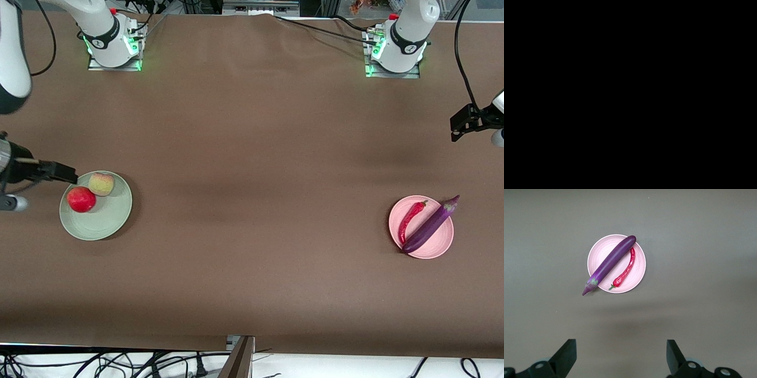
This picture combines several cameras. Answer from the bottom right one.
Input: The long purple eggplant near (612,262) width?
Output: 3.5 cm
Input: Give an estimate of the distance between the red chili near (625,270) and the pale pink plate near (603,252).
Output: 10.1 cm
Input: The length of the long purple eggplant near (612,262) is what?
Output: 24.8 cm
